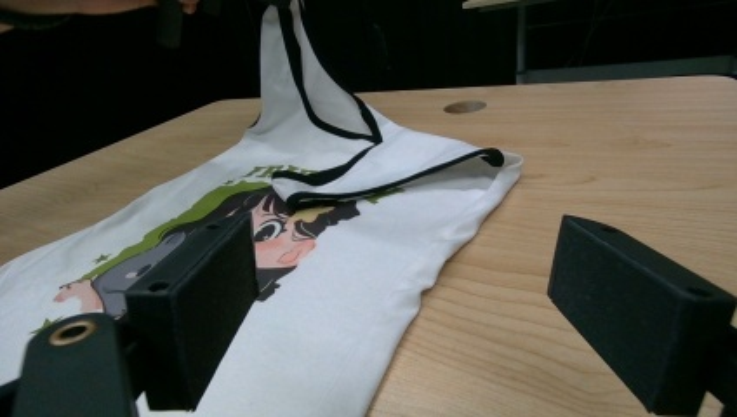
Estimate the camera's range to pixel (278, 223). Round it. Reply in plain English.
The image puts pixel (278, 223) at a depth of 28 cm.

From the camera, how far is pixel (119, 195)? Round it. Reply in plain English.
The z-distance from the camera to pixel (119, 195) is 41 cm.

Which object has the greater depth, pixel (697, 77) or pixel (645, 277)? Reply in plain English.
Out of pixel (697, 77) and pixel (645, 277), the one further from the camera is pixel (697, 77).

Quick one: depth of pixel (459, 35)? Round it. Reply in plain English.
The range from the camera to pixel (459, 35) is 184 cm.

Seen from the camera, which is farther off, pixel (296, 397) or pixel (630, 327)? Reply in plain English.
Given pixel (296, 397) and pixel (630, 327), the farther one from the lens is pixel (296, 397).

